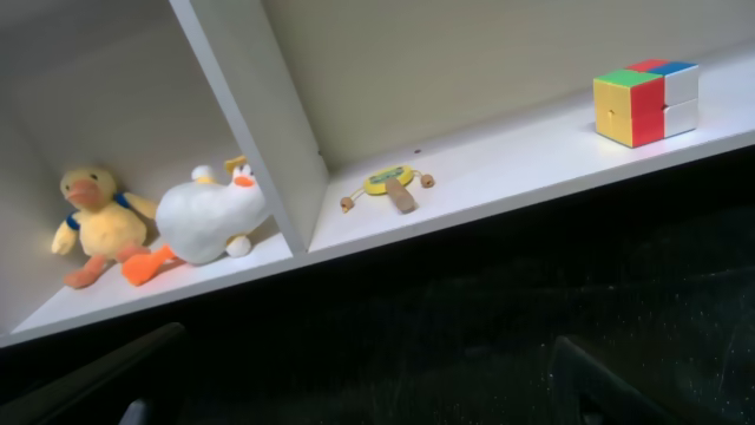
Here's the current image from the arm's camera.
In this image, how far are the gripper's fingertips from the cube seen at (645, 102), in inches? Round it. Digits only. 12
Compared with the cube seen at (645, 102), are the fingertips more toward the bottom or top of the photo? bottom
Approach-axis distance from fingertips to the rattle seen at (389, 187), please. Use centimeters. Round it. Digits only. 26
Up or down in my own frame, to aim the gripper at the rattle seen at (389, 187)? down
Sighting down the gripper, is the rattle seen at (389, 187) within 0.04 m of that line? no
